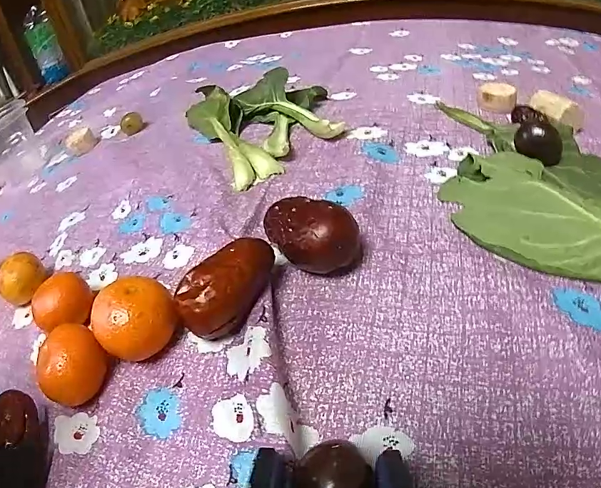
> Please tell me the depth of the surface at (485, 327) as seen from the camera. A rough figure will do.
approximately 15 centimeters
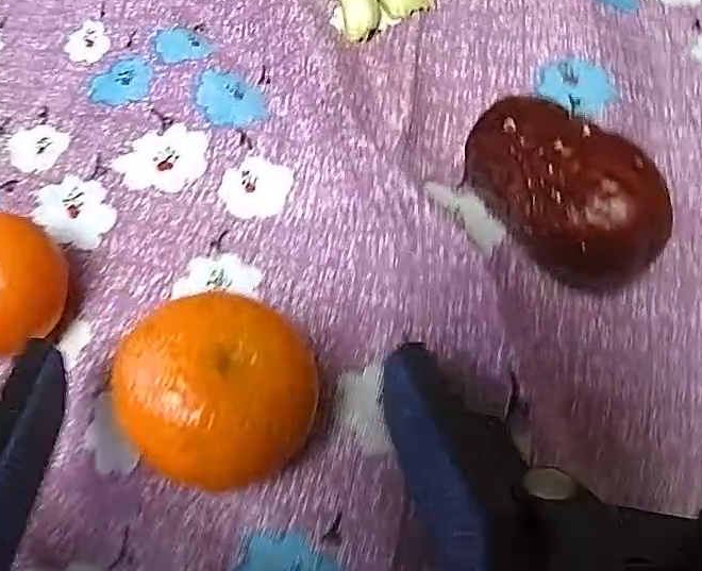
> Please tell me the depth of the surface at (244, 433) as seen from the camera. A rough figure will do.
approximately 11 centimeters
